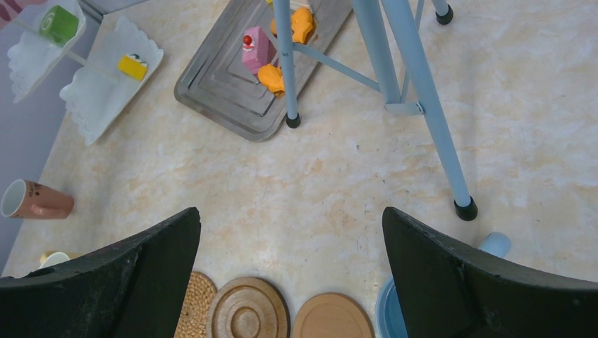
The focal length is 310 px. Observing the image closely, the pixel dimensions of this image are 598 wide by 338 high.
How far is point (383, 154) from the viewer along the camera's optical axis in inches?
14.52

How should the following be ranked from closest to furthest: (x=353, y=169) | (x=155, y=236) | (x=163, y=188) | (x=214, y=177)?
1. (x=155, y=236)
2. (x=353, y=169)
3. (x=214, y=177)
4. (x=163, y=188)

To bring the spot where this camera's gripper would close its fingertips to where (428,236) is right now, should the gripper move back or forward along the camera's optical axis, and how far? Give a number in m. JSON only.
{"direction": "back", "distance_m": 0.046}

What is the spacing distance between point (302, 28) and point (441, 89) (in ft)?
0.751

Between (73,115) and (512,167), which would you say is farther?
(73,115)

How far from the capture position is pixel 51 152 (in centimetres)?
69.8

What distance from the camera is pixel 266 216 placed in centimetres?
40.9

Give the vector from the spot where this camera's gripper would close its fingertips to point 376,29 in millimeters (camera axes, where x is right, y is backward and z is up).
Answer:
(66, -94, 134)

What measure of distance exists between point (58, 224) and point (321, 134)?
0.568 meters

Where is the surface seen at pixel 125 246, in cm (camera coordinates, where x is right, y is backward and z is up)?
(-5.4, -9.3, -2.3)

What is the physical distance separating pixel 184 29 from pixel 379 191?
0.537 metres

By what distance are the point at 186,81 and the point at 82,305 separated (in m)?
0.560

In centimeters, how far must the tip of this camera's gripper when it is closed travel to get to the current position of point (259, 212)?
27.5

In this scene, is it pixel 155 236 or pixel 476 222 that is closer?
pixel 155 236

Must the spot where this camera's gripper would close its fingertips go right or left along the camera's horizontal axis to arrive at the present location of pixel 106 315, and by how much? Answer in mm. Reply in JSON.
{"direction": "left", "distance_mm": 43}

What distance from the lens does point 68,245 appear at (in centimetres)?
56.7

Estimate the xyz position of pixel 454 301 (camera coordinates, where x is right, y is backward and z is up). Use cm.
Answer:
(4.2, -8.3, -3.6)

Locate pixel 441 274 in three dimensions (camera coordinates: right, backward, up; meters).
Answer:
(0.042, -0.090, -0.031)

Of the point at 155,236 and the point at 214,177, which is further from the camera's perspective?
the point at 214,177

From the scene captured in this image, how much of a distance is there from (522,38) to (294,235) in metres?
0.352

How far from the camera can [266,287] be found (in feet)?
1.199

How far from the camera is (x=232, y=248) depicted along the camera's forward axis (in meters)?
0.416

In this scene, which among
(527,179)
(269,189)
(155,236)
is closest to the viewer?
(155,236)

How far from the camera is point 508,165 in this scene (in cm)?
31.0

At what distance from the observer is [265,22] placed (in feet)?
1.741

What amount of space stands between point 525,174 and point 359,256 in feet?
0.616

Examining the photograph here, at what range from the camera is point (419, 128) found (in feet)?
1.182
